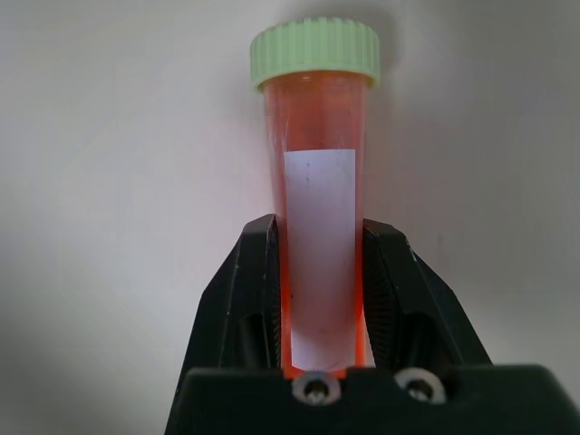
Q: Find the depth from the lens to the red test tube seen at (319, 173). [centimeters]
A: 8.4 cm.
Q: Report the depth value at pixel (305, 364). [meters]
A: 0.096 m.
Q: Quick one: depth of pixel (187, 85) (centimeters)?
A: 12.2 cm.
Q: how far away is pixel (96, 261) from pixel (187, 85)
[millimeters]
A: 74 mm.
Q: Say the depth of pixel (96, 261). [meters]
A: 0.136 m.
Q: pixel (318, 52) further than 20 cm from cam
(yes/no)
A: No.
